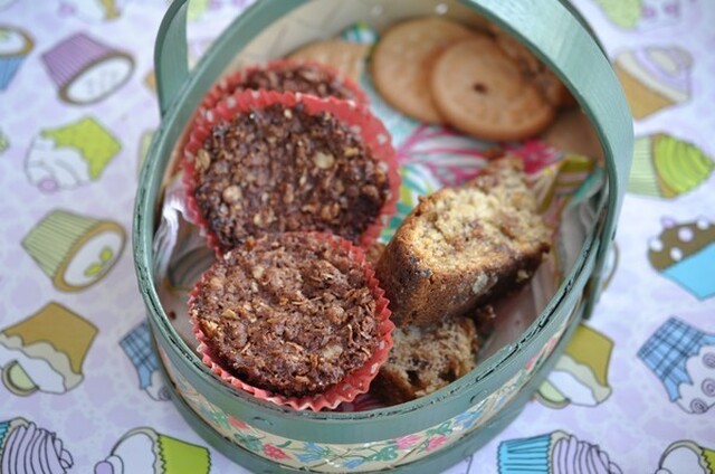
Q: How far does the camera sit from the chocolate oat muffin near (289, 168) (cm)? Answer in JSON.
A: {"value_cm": 43.7}
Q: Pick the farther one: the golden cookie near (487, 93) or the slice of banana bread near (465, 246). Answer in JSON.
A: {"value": "golden cookie"}
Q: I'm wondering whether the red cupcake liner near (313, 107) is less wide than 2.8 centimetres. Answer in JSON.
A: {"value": false}
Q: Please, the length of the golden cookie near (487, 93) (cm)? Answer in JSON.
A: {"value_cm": 4.8}
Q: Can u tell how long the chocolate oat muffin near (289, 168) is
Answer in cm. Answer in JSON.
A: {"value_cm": 7.0}
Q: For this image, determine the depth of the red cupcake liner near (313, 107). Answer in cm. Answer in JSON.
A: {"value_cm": 44.2}
